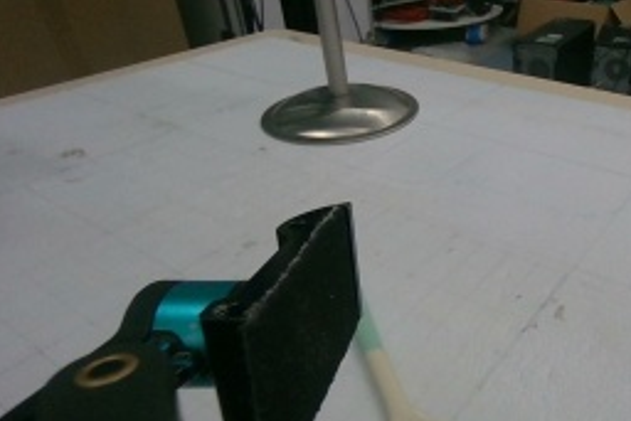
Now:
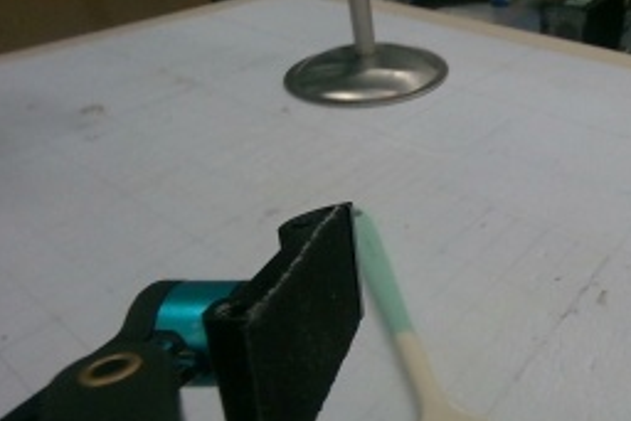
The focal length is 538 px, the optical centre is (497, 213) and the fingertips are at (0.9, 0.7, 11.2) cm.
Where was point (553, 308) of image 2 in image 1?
[514, 324]
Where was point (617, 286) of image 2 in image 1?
[574, 302]
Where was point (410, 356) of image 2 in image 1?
[380, 371]
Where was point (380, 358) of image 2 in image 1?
[353, 374]
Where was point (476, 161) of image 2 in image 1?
[444, 191]
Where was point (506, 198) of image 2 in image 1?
[472, 224]
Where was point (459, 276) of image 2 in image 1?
[427, 298]
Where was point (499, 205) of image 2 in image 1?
[465, 231]
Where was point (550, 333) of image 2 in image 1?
[511, 346]
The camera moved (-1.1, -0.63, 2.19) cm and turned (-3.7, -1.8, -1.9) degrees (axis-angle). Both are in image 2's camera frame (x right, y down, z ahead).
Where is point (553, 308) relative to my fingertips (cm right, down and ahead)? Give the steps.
Same point in image 1: (514, 324)
Lens distortion: small
With the camera's turn undone = (514, 324) rotated by (3.7, 1.8, 1.9) degrees = (528, 289)
Shift in x = 528 - 553 = -25 px
Pixels from centre = 528 - 497 = 31 px
Depth = (focal length × move right - pixels from centre × move ahead) / shift = (538 × (-1.1) - 31 × 2.19) / (-25) = (-591.8 - 67.89) / (-25) = -659.69 / (-25) = 26.4 cm
Right of the camera = (x - centre x) × depth / focal length = (553 - 497) × 26.4 / 538 = 2.7 cm
Down from the camera = (y - centre y) × depth / focal length = (308 - 213) × 26.4 / 538 = 4.7 cm
Offset = (right, down, depth) - fingertips = (2.7, 4.7, 26.4) - (0.9, 0.7, 11.2) = (1.8, 4.0, 15.2) cm
Between the fingers? no
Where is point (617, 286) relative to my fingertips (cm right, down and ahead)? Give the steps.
Same point in image 1: (574, 302)
Lens distortion: small
With the camera's turn undone = (574, 302) rotated by (3.7, 1.8, 1.9) degrees = (588, 270)
Shift in x = 588 - 617 = -29 px
Pixels from centre = 588 - 497 = 91 px
Depth = (focal length × move right - pixels from centre × move ahead) / shift = (538 × (-1.1) - 91 × 2.19) / (-29) = (-591.8 - 199.29) / (-29) = -791.09 / (-29) = 27.3 cm
Right of the camera = (x - centre x) × depth / focal length = (617 - 497) × 27.3 / 538 = 6.1 cm
Down from the camera = (y - centre y) × depth / focal length = (286 - 213) × 27.3 / 538 = 3.7 cm
Offset = (right, down, depth) - fingertips = (6.1, 3.7, 27.3) - (0.9, 0.7, 11.2) = (5.2, 3.0, 16.1) cm
Between the fingers? no
